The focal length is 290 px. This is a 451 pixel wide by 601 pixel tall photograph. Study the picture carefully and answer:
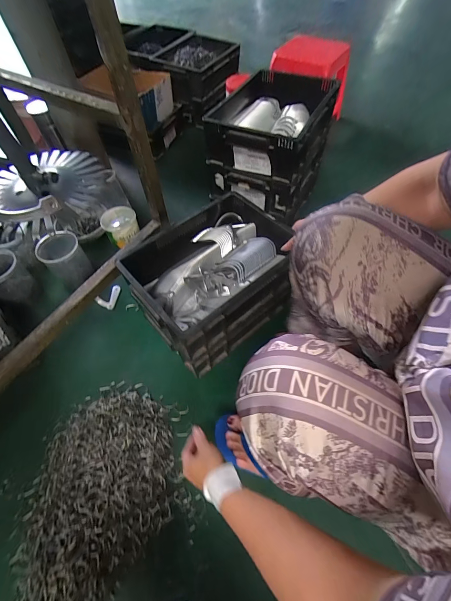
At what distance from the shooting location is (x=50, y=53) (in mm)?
723

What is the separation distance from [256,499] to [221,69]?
4.728 ft

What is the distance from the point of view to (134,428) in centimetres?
58.0

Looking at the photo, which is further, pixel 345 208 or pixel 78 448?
pixel 78 448

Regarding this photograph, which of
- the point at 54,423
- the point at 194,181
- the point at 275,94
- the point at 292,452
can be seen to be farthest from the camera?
the point at 194,181

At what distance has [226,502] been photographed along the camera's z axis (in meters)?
0.357

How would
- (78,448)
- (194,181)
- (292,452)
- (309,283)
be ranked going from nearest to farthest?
(292,452), (309,283), (78,448), (194,181)

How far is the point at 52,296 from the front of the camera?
0.817 metres

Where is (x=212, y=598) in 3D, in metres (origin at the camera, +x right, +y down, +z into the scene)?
(-0.022, 0.496, 0.485)

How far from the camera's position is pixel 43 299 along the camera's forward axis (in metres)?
0.808

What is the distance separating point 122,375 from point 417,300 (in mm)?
605

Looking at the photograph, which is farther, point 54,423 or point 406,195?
point 54,423

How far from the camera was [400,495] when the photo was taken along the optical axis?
0.251 m

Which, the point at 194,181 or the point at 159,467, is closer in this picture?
the point at 159,467

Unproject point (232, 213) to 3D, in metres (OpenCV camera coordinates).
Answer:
(0.017, -0.207, 0.690)

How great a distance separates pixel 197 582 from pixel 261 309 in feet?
1.643

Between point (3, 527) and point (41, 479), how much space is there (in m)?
0.090

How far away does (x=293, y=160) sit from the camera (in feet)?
2.243

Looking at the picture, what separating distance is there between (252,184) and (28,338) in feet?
2.018

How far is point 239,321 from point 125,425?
0.308 m

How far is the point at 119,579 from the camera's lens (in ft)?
1.583

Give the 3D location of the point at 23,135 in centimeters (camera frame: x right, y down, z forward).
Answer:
(-53.9, -44.1, 77.9)

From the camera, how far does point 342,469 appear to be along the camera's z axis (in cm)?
24.5
